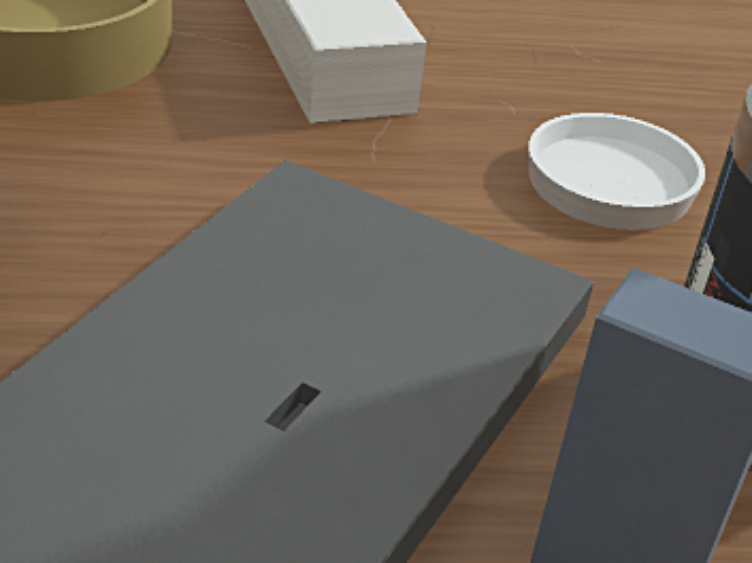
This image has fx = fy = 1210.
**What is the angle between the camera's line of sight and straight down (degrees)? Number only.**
53

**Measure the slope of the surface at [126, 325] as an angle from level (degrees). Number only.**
0

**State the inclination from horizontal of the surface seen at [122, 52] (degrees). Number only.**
90

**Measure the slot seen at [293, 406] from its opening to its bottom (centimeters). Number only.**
0.7

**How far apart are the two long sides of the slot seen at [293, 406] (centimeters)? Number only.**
0.6

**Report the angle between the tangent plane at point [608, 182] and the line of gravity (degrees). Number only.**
90

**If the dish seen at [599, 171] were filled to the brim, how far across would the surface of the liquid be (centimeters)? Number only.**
5.2

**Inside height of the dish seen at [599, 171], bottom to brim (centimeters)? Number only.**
0.7

